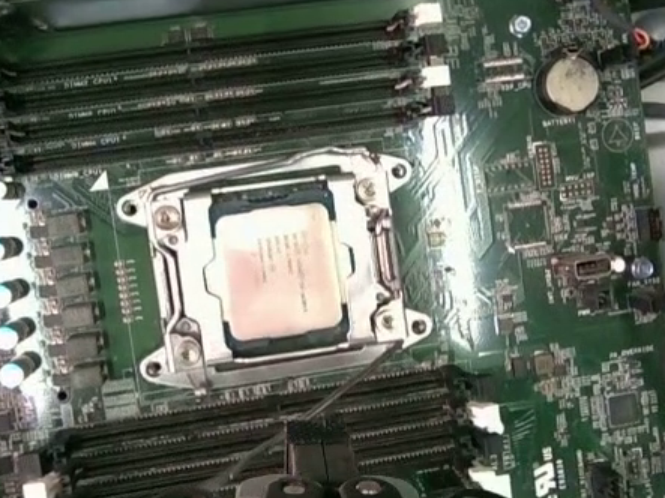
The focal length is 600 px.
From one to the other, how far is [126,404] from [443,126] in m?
0.147

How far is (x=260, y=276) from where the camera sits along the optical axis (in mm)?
199

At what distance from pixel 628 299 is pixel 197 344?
0.159 m

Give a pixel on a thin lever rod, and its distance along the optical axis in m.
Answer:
(347,387), 0.213 m

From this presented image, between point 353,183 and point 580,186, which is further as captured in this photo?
point 580,186

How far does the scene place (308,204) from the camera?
0.200 m

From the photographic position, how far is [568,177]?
224 millimetres

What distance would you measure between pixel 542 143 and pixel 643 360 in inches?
3.58

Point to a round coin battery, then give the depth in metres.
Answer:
(572, 80), 0.215 metres

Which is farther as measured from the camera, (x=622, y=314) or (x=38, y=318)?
(x=622, y=314)

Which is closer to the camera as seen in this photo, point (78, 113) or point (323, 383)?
point (78, 113)

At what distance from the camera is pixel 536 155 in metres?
0.222

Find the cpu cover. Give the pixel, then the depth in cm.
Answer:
(189, 287), 19.8 cm

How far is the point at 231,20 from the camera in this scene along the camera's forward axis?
0.198 metres

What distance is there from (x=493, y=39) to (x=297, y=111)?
0.076m

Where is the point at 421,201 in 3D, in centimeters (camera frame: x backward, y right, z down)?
(-21.5, 3.1, -1.7)

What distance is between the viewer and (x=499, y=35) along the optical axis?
21.6cm

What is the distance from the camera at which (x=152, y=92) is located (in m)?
0.194

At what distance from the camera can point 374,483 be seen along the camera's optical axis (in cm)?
11.8

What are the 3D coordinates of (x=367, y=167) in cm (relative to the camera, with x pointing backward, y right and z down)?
(-20.8, 1.2, -2.9)
